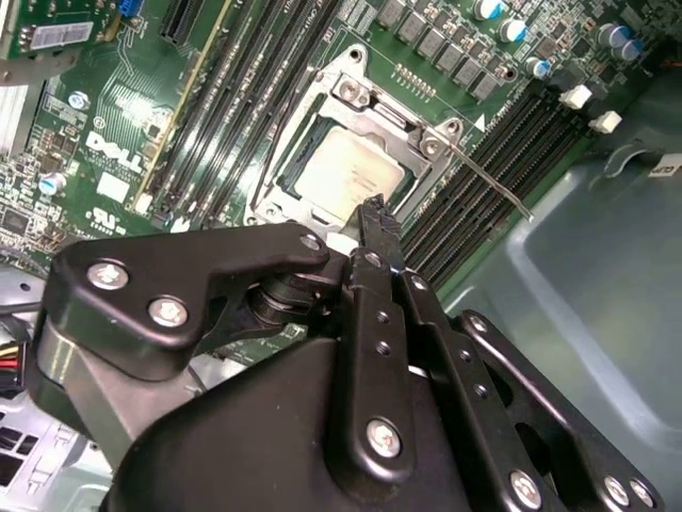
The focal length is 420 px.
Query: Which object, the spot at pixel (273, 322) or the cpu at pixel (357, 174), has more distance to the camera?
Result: the cpu at pixel (357, 174)
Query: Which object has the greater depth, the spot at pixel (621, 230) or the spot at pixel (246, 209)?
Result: the spot at pixel (246, 209)
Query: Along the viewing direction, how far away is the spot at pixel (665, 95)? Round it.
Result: 18 centimetres
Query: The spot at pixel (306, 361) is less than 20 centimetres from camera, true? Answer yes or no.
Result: yes
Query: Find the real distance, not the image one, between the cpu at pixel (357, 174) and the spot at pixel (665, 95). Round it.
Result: 14 centimetres
